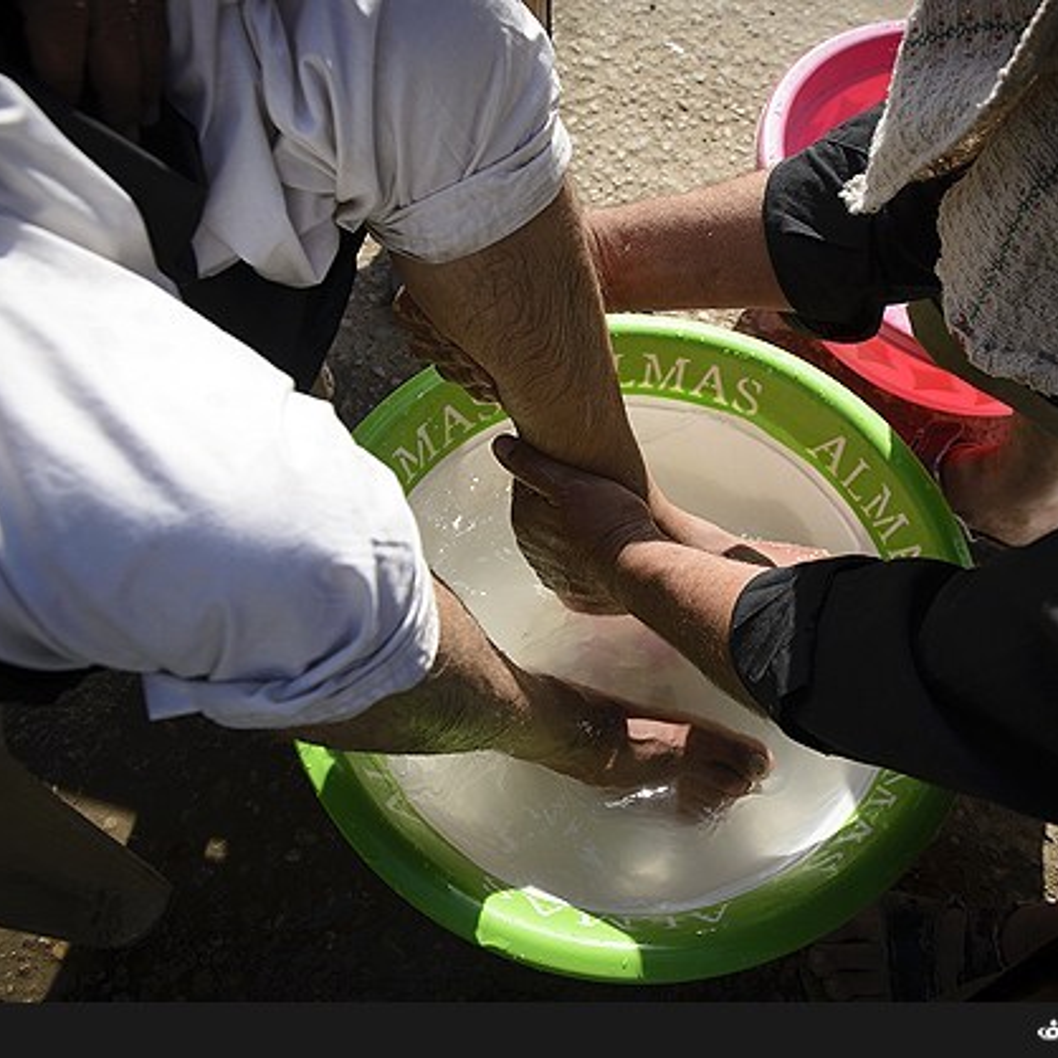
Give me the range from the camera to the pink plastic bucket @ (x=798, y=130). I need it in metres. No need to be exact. 1.6 m
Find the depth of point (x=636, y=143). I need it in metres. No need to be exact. 1.8 m
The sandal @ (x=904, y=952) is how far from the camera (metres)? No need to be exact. 1.4 m
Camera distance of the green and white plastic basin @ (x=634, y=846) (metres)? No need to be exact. 1.5 m
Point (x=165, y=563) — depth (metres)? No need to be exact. 0.9 m
